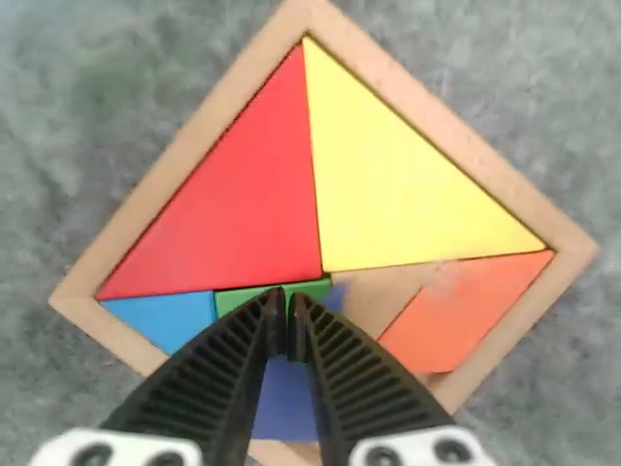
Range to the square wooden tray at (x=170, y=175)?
12.9 cm
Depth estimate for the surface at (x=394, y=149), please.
13.1 cm
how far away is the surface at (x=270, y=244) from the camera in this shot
13.2 cm
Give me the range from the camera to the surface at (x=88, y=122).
13.5 cm
